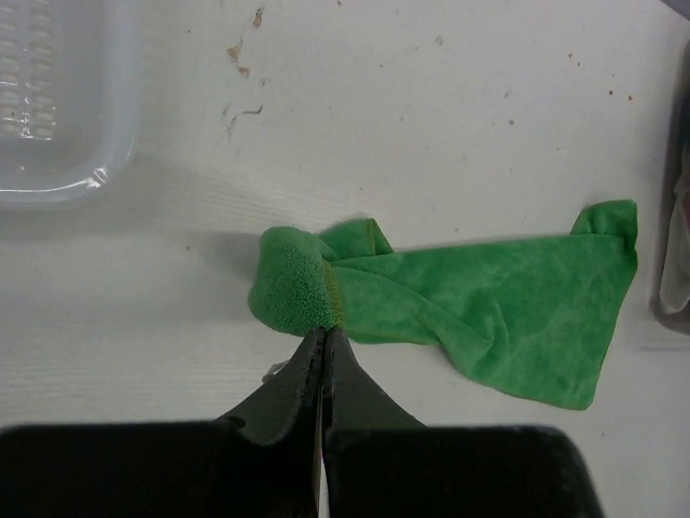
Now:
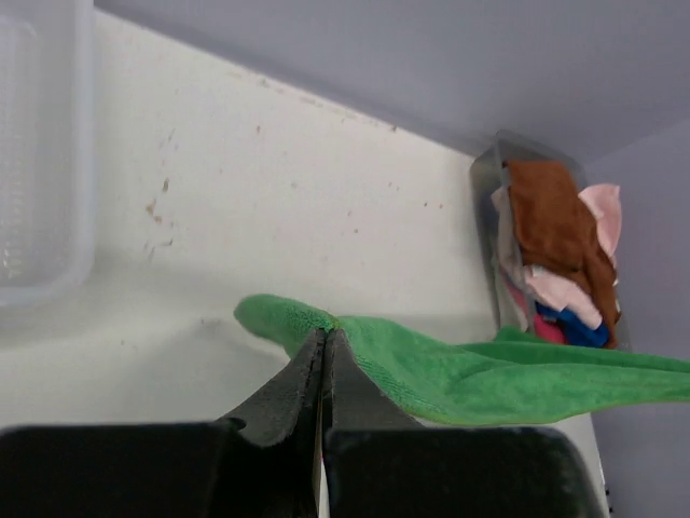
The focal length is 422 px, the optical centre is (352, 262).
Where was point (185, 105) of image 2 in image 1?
out of view
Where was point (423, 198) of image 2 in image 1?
[609, 81]
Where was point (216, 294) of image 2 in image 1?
[314, 193]
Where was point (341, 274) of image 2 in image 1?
[480, 183]
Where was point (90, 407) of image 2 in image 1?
[146, 329]
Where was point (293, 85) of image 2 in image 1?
out of view
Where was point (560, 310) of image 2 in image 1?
out of view
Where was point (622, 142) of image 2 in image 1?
out of view
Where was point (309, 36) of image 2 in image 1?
out of view
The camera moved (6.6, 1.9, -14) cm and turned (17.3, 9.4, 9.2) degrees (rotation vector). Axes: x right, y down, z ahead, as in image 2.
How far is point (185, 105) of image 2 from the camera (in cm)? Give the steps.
Same point in image 1: out of view, so can't triangulate
Estimated depth ≈ 50.1 cm
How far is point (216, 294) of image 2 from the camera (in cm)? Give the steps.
Same point in image 1: (314, 193)
Lens distortion: small
With the camera's turn undone = (314, 193) rotated by (-17.3, -9.4, -9.2) degrees = (242, 334)
Shift in y = 334 − 294 = 40 px
Pixels from centre = 334 − 262 = 72 px
Depth = (focal length × move down − pixels from centre × move ahead) ÷ shift = (422 × 1.9 − 72 × (-14)) ÷ 40 = (801.8 − (-1008)) ÷ 40 = 1809.8 ÷ 40 = 45.2 cm
